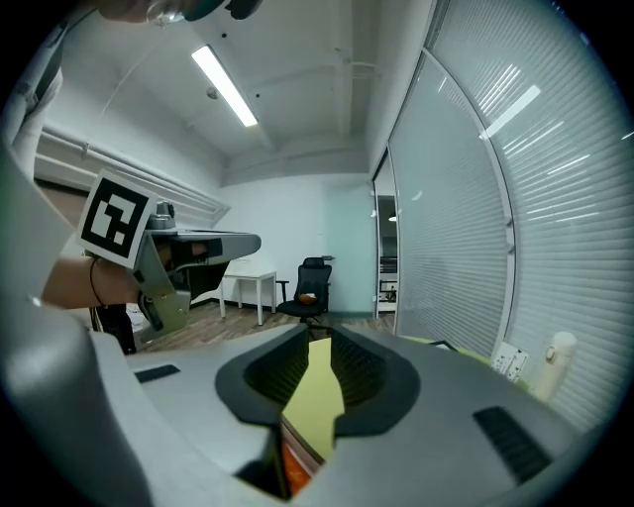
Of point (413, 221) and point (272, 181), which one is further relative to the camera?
point (272, 181)

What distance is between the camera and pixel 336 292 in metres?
2.42

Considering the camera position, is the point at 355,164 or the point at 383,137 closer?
the point at 383,137

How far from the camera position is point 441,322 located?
0.71m

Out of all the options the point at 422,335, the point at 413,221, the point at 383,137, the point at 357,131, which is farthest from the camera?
the point at 357,131

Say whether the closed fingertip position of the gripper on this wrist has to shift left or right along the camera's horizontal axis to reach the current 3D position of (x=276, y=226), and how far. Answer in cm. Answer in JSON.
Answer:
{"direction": "left", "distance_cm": 72.4}

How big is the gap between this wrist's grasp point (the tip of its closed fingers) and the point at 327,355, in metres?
0.49

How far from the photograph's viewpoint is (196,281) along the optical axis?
0.16m

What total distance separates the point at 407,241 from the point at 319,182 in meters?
1.86

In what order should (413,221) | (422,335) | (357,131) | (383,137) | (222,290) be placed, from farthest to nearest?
(357,131) > (222,290) > (383,137) > (413,221) > (422,335)

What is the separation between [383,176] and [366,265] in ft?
4.98

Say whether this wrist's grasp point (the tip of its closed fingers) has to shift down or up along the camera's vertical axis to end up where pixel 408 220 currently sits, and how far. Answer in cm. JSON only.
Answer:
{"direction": "up", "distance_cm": 33.0}

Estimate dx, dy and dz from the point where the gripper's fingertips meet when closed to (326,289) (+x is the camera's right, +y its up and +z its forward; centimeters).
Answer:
(9.8, -39.5, 157.8)

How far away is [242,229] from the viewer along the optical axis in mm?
2587

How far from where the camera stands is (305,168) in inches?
100.07

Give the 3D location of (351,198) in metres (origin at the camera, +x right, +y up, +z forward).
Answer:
(0.559, 0.903, 2.430)

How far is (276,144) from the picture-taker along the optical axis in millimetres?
2625

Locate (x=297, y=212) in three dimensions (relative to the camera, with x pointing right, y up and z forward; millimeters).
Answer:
(-361, 671, 2501)

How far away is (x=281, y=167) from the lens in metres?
2.59

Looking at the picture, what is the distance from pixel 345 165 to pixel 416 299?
244.7 centimetres

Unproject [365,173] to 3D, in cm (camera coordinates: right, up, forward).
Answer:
(83.7, 139.6, 243.4)

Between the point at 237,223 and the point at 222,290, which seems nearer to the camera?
the point at 222,290

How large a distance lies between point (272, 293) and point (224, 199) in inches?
83.92

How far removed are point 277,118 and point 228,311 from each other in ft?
11.71

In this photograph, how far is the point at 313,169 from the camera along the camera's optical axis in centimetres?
252.7

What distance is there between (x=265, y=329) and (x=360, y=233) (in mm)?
2064

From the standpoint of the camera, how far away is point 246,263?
2.09 metres
